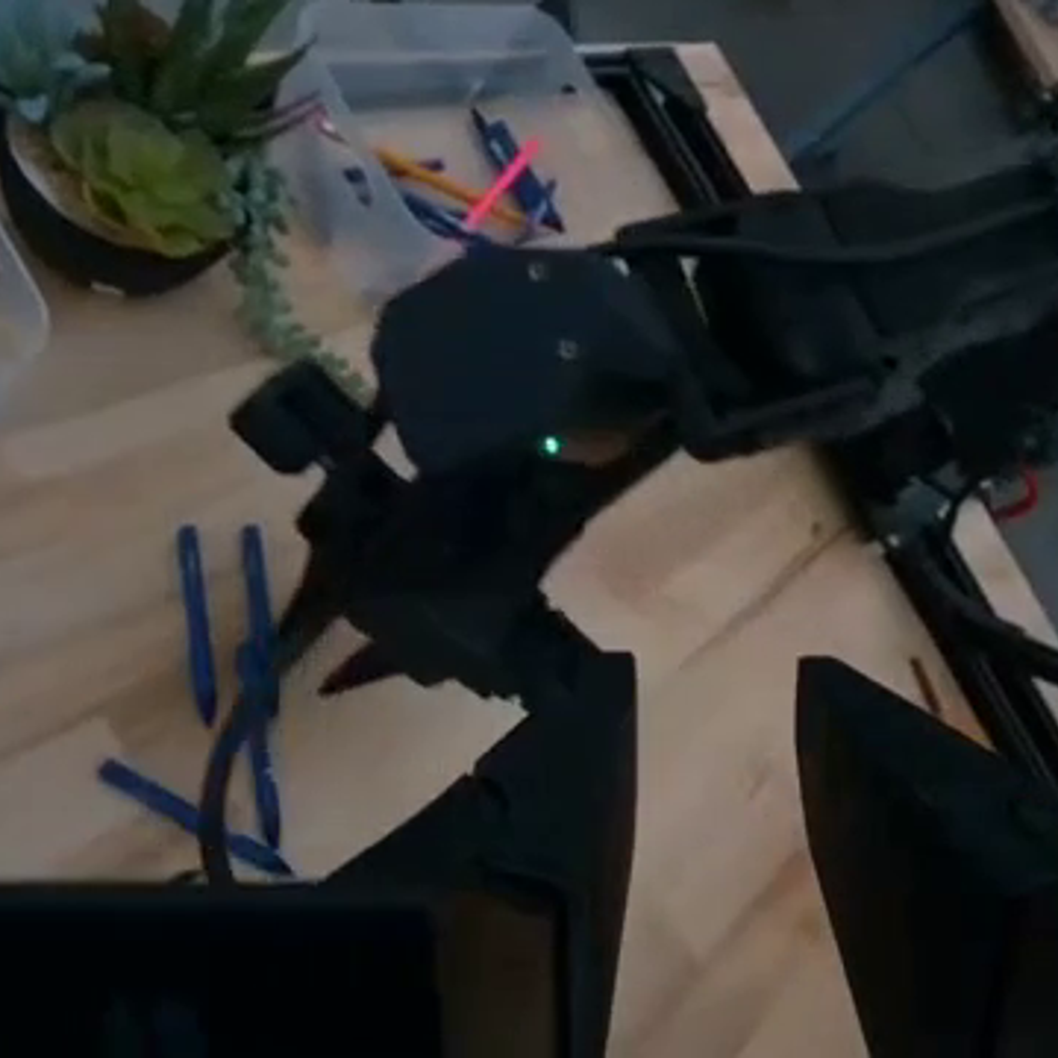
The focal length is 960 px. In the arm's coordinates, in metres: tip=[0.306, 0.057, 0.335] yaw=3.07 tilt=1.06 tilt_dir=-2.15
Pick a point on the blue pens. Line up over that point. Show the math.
Blue pens: pixel (198, 621)
Going straight down, the gripper lands at: (42, 953)
Gap right in the picture ≈ 0.022 m
Gap up in the picture ≈ 0.133 m
Picture right, in the arm's axes = (cos(yaw), sin(yaw)) = (cos(3.07), sin(3.07)) = (-0.997, 0.072)
Picture up, in the arm's axes = (-sin(yaw), cos(yaw)) = (-0.072, -0.997)
Move = gap right × picture right + gap up × picture up = 0.022 × (-0.997, 0.072) + 0.133 × (-0.072, -0.997) = (-0.032, -0.131) m
New position = tip + move = (0.306, 0.057) + (-0.032, -0.131) = (0.274, -0.074) m
Distance to move = √((-0.032)² + (-0.131)²) = 0.135 m
Already lined up (within 0.02 m)? 0.135 ≥ 0.02, so no
